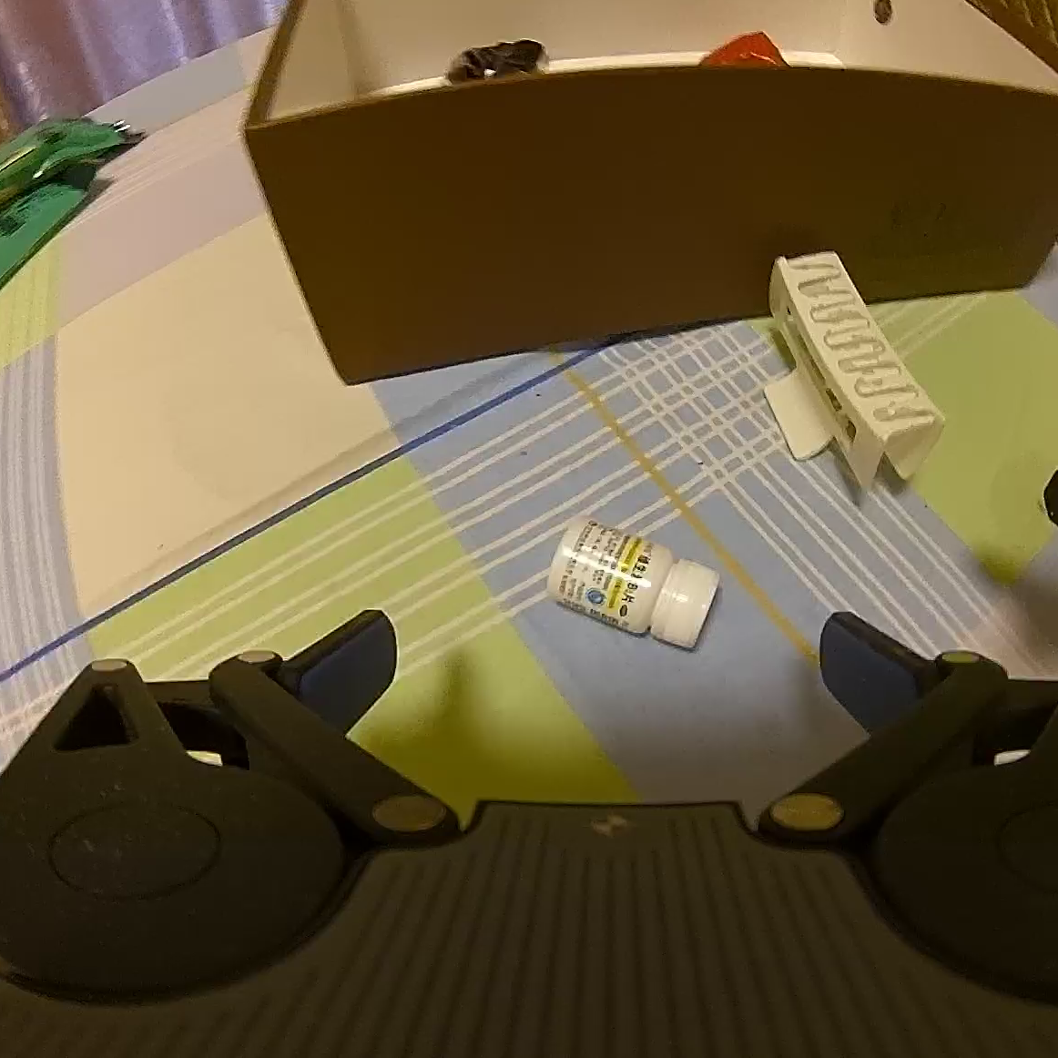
In image coordinates, is the small white pill bottle located right or left of the clip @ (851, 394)?
Left
Does the small white pill bottle measure less than 10 millimetres in width? (yes/no)
No
in the photo, does the small white pill bottle have to go down or up to get to the clip?
Up
